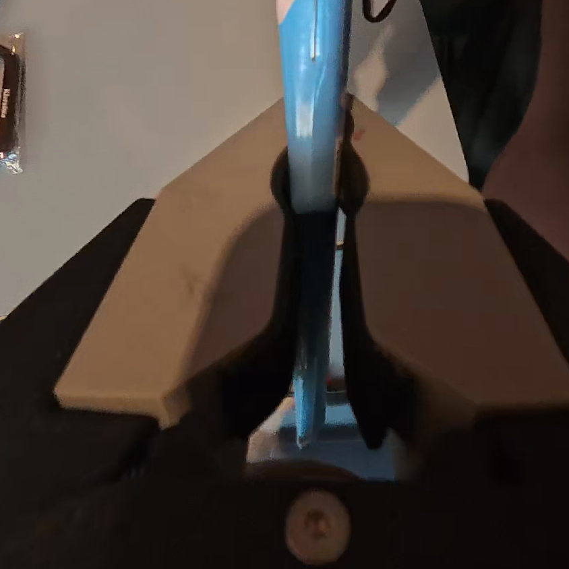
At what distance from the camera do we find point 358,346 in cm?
7.5

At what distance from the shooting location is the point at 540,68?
0.26 metres

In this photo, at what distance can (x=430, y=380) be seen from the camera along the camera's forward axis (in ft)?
0.23

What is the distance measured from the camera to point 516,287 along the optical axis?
7.9cm

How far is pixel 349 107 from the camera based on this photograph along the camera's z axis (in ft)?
0.38

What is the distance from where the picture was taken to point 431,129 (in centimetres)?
30.1

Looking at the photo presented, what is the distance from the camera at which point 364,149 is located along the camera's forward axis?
0.10 metres

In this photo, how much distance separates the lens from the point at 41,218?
12.96 inches

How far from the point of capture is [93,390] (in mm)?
73
